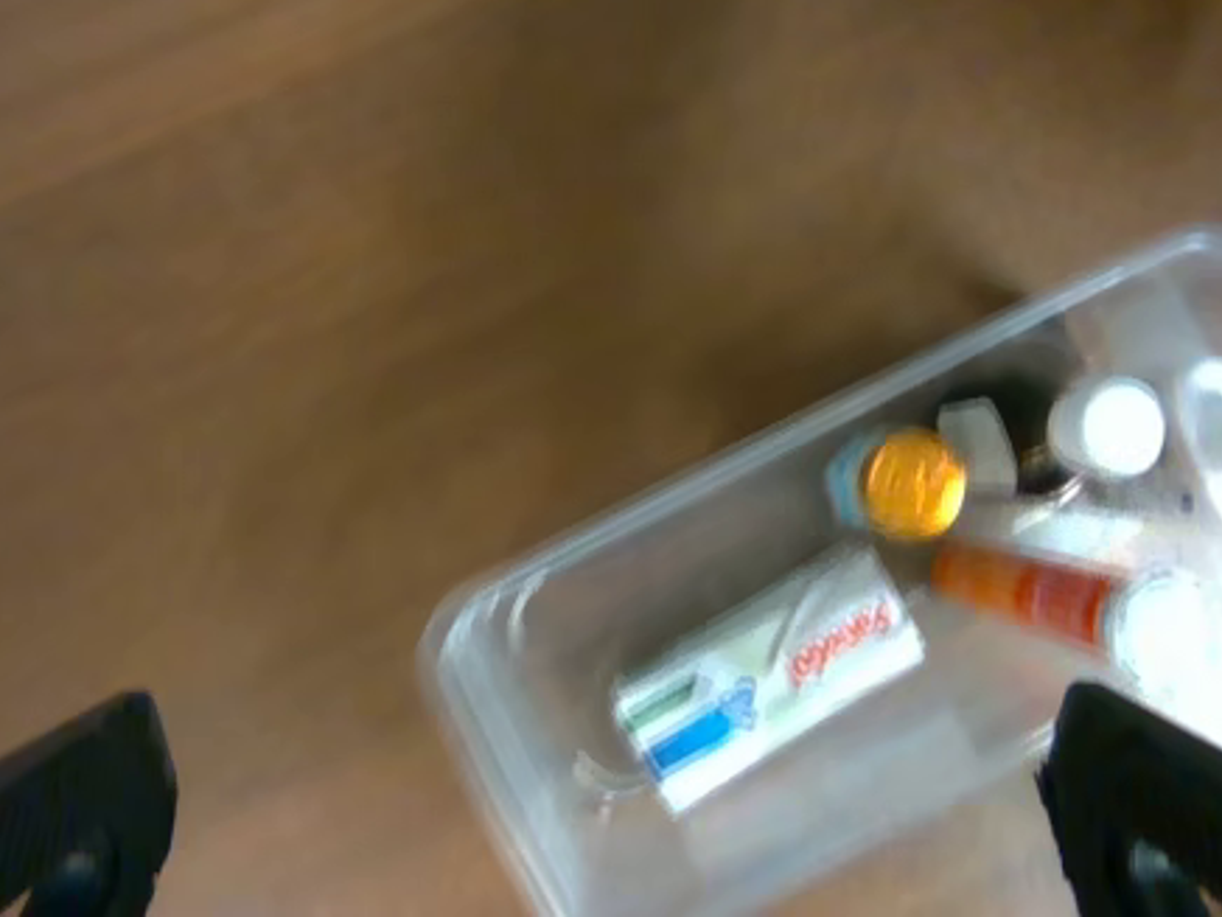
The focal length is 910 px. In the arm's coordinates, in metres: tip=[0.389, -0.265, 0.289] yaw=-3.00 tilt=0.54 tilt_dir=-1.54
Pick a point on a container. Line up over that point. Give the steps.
Container: pixel (1172, 318)
Spot straight below the gripper: (569, 550)
Offset right in the image ≈ 0.234 m
Offset up in the image ≈ 0.096 m
Image right, in the arm's axes = (cos(yaw), sin(yaw)) = (cos(-3.00), sin(-3.00)) = (-0.990, -0.141)
Image up, in the arm's axes = (-sin(yaw), cos(yaw)) = (0.141, -0.990)
Move = offset right × image right + offset up × image up = 0.234 × (-0.990, -0.141) + 0.096 × (0.141, -0.990) = (-0.218, -0.128) m
Goal = tip + move = (0.389, -0.265) + (-0.218, -0.128) = (0.171, -0.393) m
Distance to move = √((-0.218)² + (-0.128)²) = 0.253 m
Lined up before the move (within 0.02 m)? 0.253 ≥ 0.02, so no
